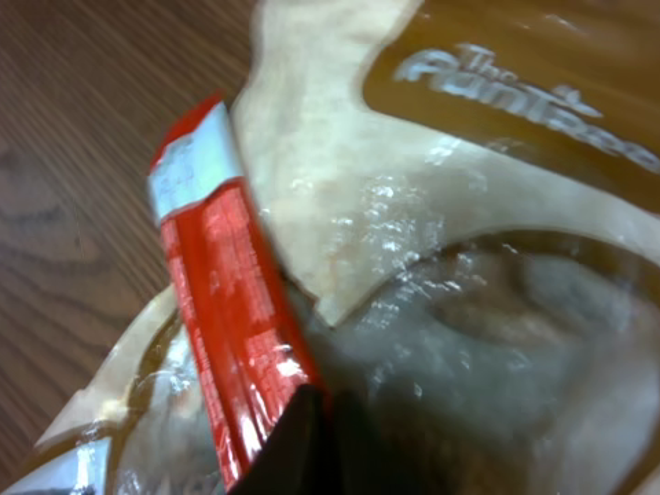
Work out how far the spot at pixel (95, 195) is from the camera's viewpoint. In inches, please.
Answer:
About 6.4 inches.
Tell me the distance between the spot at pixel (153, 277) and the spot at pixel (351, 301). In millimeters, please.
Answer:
About 75 millimeters.
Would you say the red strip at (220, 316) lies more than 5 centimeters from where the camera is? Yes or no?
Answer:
Yes.
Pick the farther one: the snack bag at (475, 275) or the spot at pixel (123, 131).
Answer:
The spot at pixel (123, 131).
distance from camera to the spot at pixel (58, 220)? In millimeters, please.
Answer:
About 168 millimeters.
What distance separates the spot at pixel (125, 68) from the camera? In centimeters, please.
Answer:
About 16.2 centimeters.
